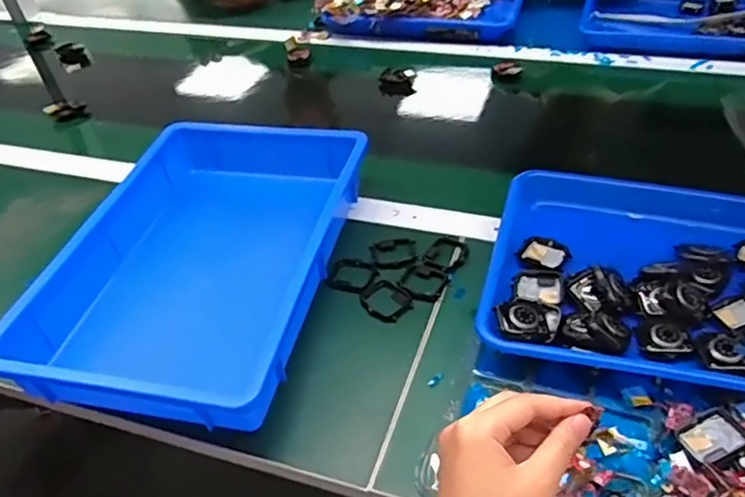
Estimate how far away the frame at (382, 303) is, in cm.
56.6
